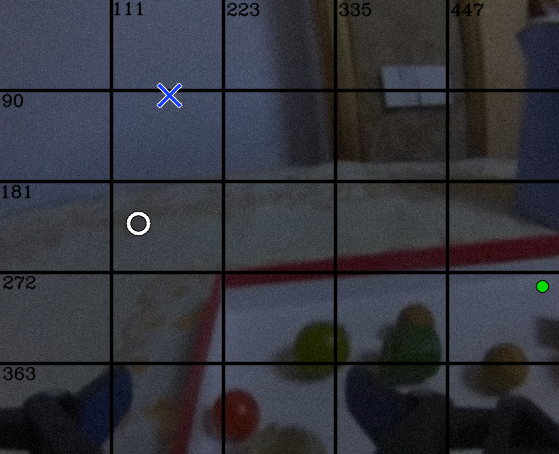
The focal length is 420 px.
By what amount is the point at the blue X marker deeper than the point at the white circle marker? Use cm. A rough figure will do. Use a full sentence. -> The point at the blue X marker is farther from the camera than the point at the white circle marker by 35 centimeters.
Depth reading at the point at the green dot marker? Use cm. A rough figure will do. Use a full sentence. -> The distance from the camera to the point at the green dot marker is 30 centimeters.
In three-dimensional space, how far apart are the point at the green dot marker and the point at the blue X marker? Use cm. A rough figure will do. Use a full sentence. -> The 3D distance between the point at the green dot marker and the point at the blue X marker comes to 81 centimeters.
